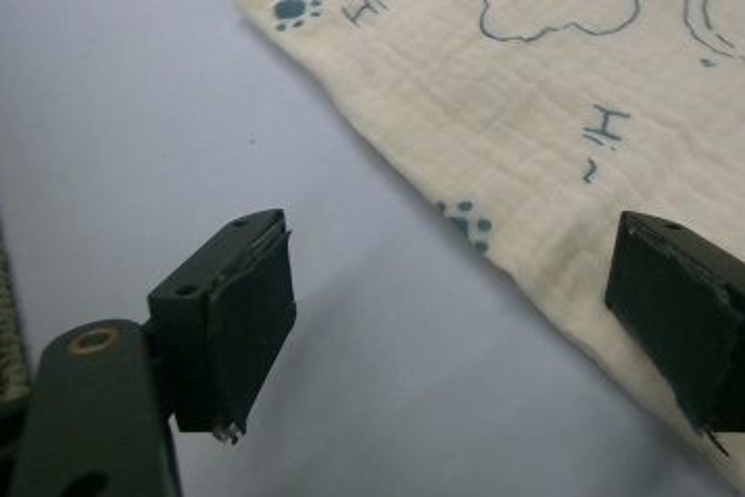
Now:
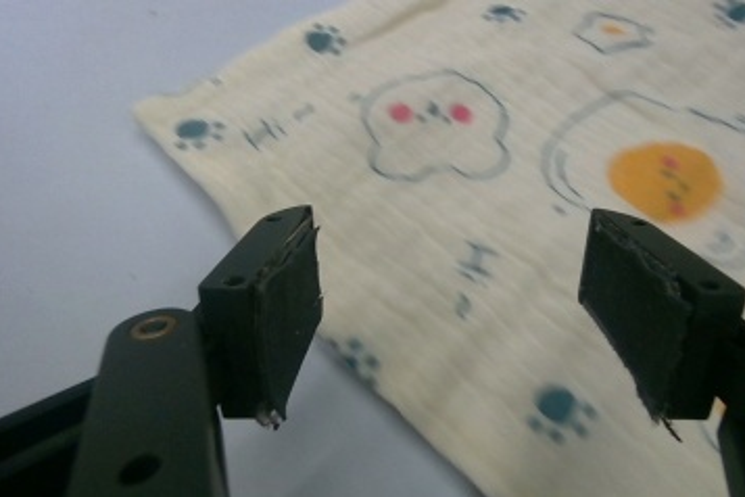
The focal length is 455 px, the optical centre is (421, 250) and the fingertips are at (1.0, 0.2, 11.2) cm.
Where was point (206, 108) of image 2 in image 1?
out of view
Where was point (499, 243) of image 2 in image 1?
[632, 104]
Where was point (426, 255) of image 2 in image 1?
[545, 119]
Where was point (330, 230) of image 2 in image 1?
[438, 97]
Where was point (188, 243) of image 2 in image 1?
[296, 118]
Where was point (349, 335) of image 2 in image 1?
[459, 197]
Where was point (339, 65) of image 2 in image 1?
out of view
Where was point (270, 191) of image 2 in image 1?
[372, 62]
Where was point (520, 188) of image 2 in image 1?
[656, 42]
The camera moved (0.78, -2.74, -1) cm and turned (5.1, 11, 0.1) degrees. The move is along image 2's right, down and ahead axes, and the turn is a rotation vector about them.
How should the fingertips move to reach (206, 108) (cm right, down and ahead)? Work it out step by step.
Match in image 1: out of view, so can't triangulate
Depth by eye ≈ 17.1 cm
Right of the camera = (x - centre x) × depth / focal length = (206 - 421) × 17.1 / 455 = -8.1 cm
Down from the camera = (y - centre y) × depth / focal length = (108 - 250) × 17.1 / 455 = -5.3 cm
From the fingertips = (right, down, depth) - fingertips = (-8.1, -5.3, 17.1) - (1.0, 0.2, 11.2) = (-9.1, -5.5, 5.9) cm
Is that point where the fingertips would close? no
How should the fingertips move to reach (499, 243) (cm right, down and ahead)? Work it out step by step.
Match in image 1: (632, 104)
Lens distortion: small
Without the rotation = (632, 104) rotated by (-5.1, -11, -0.1) degrees = (530, 155)
Disparity in y = 155 - 243 = -88 px
Pixels from centre = 155 - 250 = -95 px
Depth = (focal length × move down - pixels from centre × move ahead) / disparity = (455 × (-2.74) - (-95) × (-1)) / (-88) = (-1246.7 - 95) / (-88) = -1341.7 / (-88) = 15.2 cm
Right of the camera = (x - centre x) × depth / focal length = (499 - 421) × 15.2 / 455 = 2.6 cm
Down from the camera = (y - centre y) × depth / focal length = (243 - 250) × 15.2 / 455 = -0.2 cm
From the fingertips = (right, down, depth) - fingertips = (2.6, -0.2, 15.2) - (1.0, 0.2, 11.2) = (1.6, -0.4, 4.0) cm
Is that point where the fingertips would close? no
